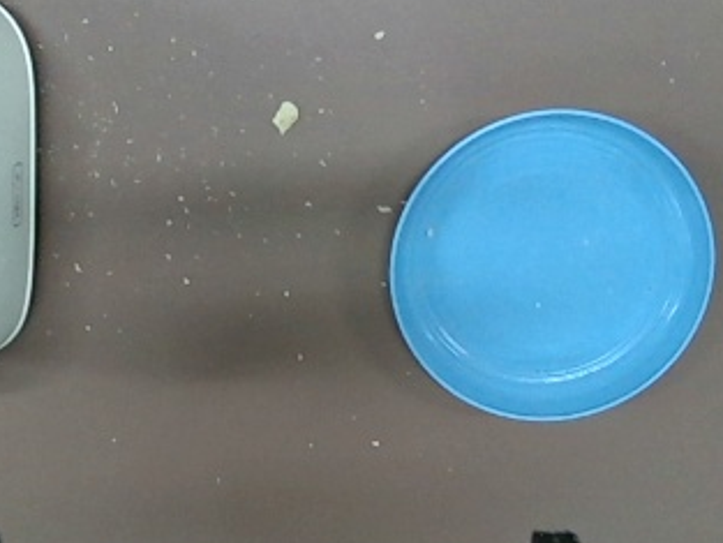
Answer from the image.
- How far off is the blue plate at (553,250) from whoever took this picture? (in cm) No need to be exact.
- Somewhere near 56 cm.
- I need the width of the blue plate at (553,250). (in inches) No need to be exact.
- Something like 8 in.
